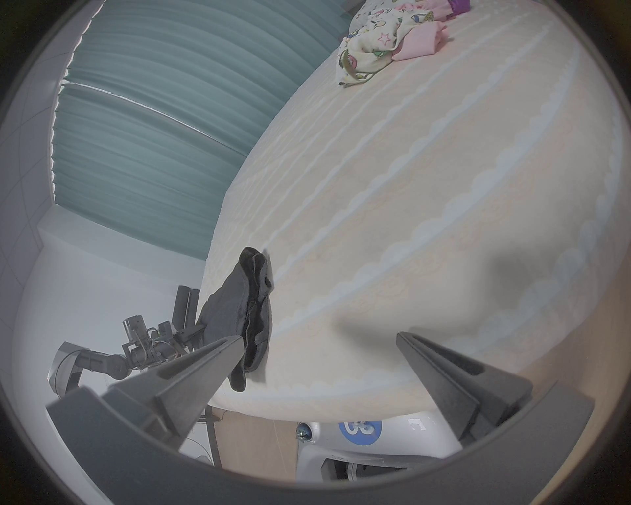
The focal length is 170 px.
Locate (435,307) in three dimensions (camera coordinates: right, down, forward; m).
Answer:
(0.075, 0.034, 0.090)

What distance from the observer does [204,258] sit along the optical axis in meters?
2.211

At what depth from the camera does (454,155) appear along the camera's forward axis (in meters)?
0.102

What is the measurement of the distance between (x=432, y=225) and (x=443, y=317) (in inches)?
2.50

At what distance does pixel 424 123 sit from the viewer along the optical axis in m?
0.130

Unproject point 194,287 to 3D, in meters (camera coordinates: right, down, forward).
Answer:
(-1.575, 0.446, 1.923)

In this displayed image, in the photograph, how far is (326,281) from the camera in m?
0.167

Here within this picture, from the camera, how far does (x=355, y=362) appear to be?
116 millimetres

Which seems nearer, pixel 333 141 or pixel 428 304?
pixel 428 304

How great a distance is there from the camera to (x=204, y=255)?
218.4 cm

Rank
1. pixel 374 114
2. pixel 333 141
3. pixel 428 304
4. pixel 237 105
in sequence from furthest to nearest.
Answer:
pixel 237 105, pixel 333 141, pixel 374 114, pixel 428 304

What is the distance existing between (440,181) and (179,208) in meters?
2.236

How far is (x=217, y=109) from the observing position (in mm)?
1024

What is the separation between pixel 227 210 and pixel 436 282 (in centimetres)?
96.2

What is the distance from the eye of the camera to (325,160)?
9.66 inches

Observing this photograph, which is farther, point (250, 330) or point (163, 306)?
point (163, 306)

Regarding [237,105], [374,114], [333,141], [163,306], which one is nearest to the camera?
[374,114]

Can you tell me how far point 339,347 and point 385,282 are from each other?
65mm

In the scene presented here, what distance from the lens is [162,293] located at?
1.665m

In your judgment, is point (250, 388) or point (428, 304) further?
point (250, 388)

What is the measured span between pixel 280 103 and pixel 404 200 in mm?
1626

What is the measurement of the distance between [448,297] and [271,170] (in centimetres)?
48.5

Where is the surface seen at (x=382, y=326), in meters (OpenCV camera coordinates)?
(0.048, 0.053, 0.112)
